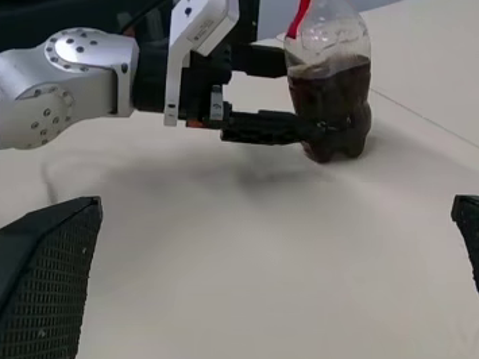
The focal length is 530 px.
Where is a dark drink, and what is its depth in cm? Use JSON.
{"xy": [331, 88], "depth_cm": 39.8}
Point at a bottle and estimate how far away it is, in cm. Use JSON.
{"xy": [328, 46], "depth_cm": 38.6}
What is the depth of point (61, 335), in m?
0.081
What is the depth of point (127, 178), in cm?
46.8
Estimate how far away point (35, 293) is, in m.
0.071
